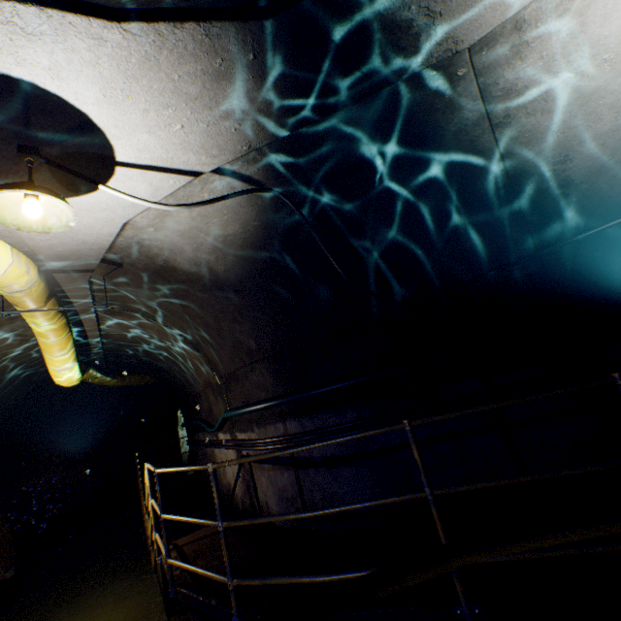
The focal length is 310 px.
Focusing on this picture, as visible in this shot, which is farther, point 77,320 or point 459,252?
point 77,320

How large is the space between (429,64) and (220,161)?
1.82 metres

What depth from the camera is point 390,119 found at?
279 cm

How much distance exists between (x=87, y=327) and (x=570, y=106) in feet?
23.9

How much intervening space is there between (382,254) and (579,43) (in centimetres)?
226

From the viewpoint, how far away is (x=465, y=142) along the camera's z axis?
9.79 feet

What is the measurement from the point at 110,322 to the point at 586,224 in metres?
7.21

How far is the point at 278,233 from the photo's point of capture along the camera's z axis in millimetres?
3539

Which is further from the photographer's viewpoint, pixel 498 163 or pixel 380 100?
pixel 498 163

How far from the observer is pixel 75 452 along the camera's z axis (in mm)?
10922

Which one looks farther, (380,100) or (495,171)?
(495,171)

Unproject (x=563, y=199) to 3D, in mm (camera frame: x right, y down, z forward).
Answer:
(2531, -1113, 3109)

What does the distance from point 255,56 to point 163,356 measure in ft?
22.0

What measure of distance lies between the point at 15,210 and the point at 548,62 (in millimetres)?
4185

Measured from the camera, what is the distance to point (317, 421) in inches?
156

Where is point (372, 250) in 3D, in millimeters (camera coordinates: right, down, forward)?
(724, -702, 3650)

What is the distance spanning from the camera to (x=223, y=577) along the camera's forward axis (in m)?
2.80

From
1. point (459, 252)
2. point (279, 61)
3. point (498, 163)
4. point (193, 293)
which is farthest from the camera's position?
point (193, 293)

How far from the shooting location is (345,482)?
375 centimetres

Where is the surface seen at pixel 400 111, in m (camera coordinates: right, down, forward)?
(0.79, -1.76, 2.74)

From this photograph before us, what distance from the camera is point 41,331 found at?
420 centimetres

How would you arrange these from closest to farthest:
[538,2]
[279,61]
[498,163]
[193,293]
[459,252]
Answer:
[279,61] → [538,2] → [498,163] → [459,252] → [193,293]

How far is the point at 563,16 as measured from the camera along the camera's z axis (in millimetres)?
2275
